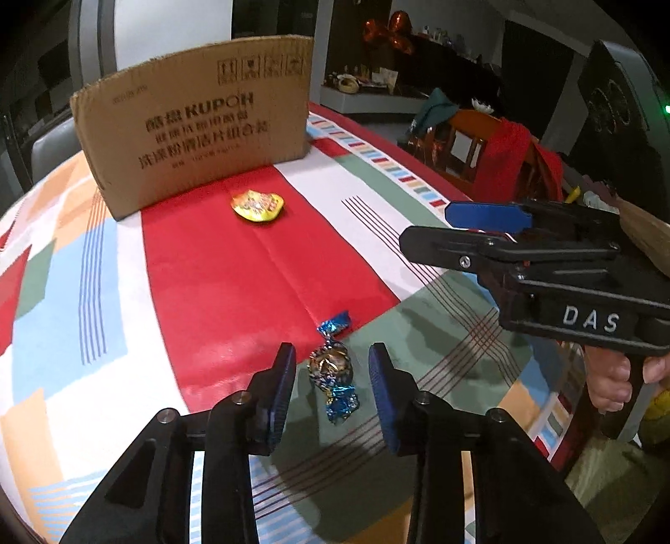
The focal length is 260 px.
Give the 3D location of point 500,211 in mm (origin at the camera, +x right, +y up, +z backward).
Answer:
(104, 45, -129)

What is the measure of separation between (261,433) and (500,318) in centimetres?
8.4

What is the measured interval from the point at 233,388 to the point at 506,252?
15.0 centimetres

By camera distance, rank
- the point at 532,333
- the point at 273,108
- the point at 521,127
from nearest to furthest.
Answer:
1. the point at 532,333
2. the point at 273,108
3. the point at 521,127

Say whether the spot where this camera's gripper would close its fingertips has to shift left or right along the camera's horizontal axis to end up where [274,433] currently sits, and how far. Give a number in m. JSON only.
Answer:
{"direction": "left", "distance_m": 0.019}

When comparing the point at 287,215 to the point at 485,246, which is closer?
the point at 485,246

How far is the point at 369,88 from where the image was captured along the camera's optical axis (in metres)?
1.860

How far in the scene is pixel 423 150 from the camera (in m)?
0.469

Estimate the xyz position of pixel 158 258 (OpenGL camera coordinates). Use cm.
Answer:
(-14.4, 2.1, -17.9)

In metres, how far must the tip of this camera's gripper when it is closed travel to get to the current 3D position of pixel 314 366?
0.015

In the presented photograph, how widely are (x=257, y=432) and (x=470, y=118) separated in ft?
2.091

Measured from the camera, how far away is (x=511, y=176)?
0.433 m

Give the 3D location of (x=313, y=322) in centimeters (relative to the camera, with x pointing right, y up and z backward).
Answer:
(-1.1, -2.4, -16.4)

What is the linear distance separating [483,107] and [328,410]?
83.87 inches

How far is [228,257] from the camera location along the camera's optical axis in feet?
0.612

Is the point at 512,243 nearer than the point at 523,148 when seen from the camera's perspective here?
Yes

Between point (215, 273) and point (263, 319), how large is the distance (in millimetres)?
54

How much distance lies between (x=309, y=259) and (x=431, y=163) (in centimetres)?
47.9

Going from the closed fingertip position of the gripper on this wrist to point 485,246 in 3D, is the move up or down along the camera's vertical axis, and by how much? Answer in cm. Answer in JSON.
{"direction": "up", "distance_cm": 4.9}

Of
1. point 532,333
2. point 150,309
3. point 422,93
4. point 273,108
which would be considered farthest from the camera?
point 422,93

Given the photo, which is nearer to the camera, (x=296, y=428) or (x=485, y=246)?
(x=485, y=246)

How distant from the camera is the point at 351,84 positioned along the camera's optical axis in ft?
5.642

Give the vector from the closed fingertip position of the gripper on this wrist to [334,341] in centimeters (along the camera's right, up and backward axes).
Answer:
(0.2, 0.1, -2.2)

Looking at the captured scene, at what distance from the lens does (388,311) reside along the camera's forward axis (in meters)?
0.174

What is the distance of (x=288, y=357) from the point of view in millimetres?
108

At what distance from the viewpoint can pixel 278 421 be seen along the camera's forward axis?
7.8 centimetres

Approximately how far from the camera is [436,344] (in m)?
0.163
